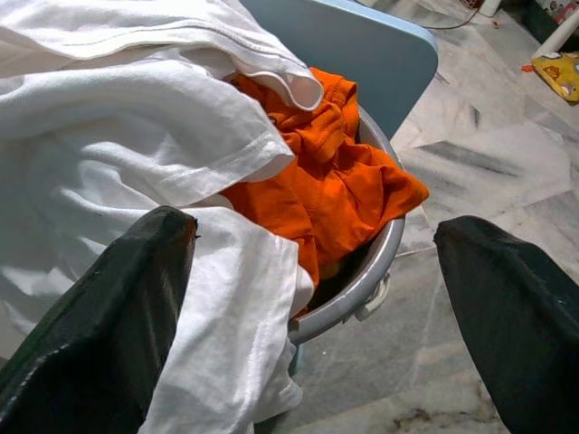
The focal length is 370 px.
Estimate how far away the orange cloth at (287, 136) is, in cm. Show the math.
True span: about 17.1 cm
Endpoints: (239, 76), (369, 240)
Span in pixels = sqrt((369 - 239)^2 + (240 - 76)^2) = 209 px
Distance from the camera = focal length * true span / span in pixels = 370 * 17.1 / 209 = 30.3 cm
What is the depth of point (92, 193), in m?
0.194
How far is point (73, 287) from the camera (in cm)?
6.6
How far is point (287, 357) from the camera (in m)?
0.220
